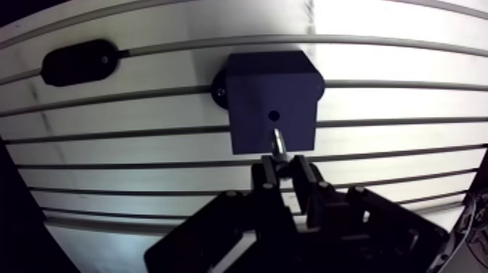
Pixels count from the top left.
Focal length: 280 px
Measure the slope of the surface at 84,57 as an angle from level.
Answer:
15 deg.
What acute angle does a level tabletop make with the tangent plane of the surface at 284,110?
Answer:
1 deg.
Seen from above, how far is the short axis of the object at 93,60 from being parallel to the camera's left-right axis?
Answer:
86 deg.
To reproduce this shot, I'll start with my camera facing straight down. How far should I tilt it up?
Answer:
32 deg.
